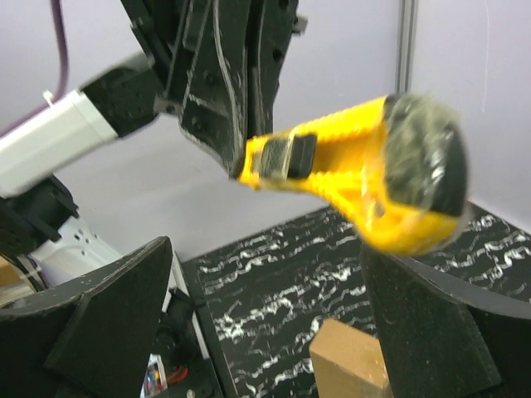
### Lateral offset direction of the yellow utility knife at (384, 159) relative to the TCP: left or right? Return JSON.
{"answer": "right"}

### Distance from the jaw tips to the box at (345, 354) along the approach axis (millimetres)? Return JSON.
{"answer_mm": 25}

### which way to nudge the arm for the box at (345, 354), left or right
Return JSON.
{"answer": "right"}

